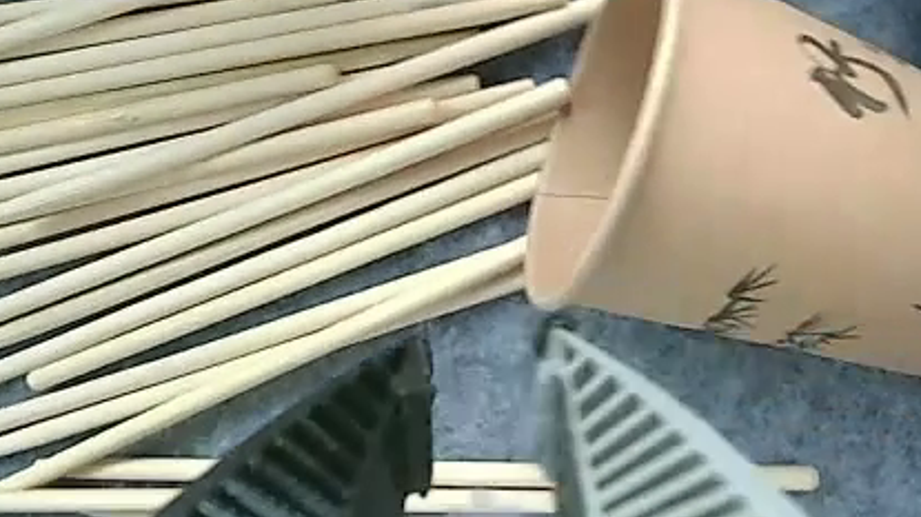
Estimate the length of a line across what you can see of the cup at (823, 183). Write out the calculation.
Physical span: about 5.8 cm
Edges: (742, 338), (892, 55)
Span in the image = sqrt((892 - 742)^2 + (338 - 55)^2) = 320 px
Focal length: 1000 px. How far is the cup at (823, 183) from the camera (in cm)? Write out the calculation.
Distance from the camera = focal length * physical span / span in the image = 1000 * 5.8 / 320 = 18.1 cm
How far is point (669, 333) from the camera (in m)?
0.237
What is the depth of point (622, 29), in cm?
20.6
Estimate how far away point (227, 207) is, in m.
0.242
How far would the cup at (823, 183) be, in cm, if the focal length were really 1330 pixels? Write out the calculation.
Distance from the camera = focal length * physical span / span in the image = 1330 * 5.8 / 320 = 24.1 cm
